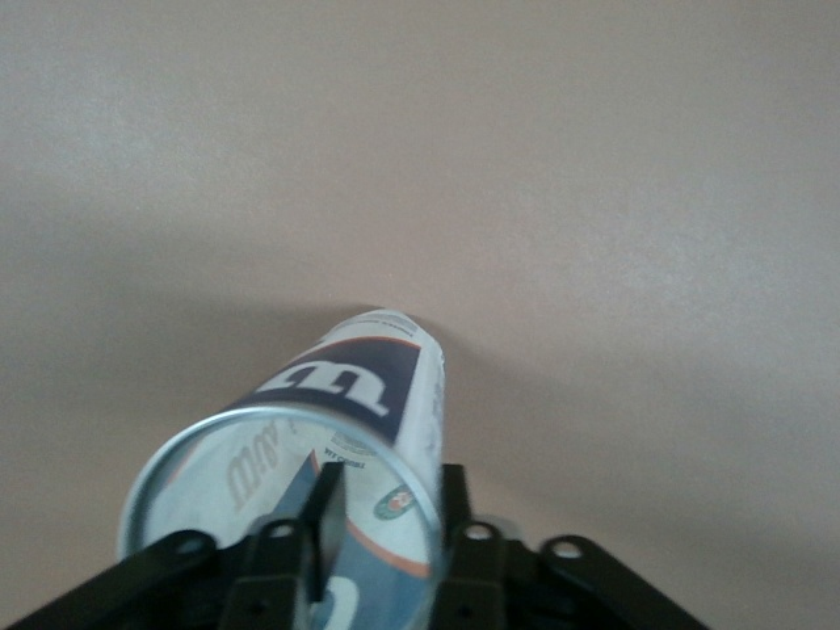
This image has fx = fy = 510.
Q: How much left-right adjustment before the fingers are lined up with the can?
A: Left: 0.3 in
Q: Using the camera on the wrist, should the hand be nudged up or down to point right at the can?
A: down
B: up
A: B
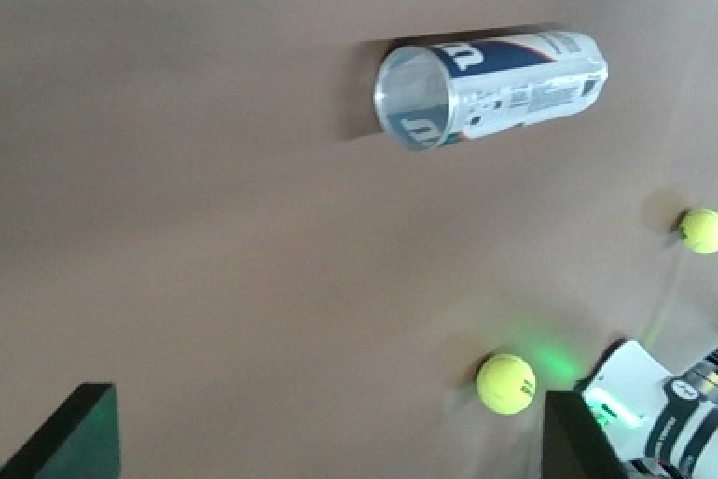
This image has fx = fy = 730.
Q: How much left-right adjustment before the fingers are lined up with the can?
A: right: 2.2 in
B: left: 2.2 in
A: A
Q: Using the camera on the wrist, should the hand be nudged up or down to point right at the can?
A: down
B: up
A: B
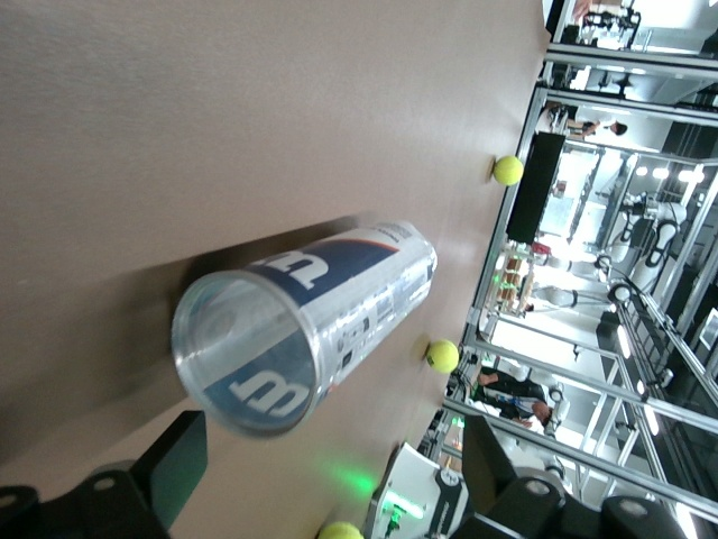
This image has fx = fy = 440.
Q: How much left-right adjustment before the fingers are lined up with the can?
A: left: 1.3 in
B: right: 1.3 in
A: A
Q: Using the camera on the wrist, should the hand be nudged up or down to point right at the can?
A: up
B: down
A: A
